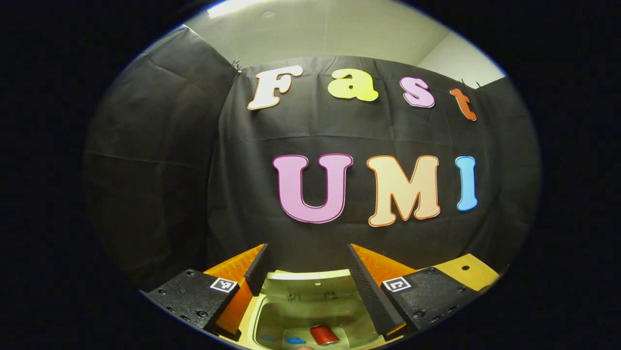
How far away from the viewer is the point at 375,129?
0.549 m

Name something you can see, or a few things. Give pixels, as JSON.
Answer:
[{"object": "bin", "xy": [310, 316]}, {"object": "red can", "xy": [324, 335]}]

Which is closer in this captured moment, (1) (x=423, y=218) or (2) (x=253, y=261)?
(2) (x=253, y=261)

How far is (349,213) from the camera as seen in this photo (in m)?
0.552

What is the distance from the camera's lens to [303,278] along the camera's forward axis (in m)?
0.113

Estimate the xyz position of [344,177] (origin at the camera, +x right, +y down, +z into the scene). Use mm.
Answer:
(122, -4, 549)

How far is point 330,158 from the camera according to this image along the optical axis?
0.557 meters

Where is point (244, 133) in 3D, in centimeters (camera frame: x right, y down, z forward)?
(-29.9, -22.6, 62.6)

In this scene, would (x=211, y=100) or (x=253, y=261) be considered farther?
(x=211, y=100)

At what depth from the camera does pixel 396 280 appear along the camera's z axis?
0.206 feet

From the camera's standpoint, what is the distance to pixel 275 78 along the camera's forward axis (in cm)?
62.3

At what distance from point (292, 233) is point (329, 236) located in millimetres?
153

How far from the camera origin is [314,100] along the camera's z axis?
0.586m

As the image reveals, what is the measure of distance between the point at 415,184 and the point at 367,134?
29.3 centimetres

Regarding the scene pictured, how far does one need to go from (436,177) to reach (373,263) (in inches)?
24.20

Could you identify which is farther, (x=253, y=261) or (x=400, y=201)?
(x=400, y=201)

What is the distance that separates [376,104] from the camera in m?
0.555

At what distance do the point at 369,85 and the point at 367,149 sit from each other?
1.208 ft
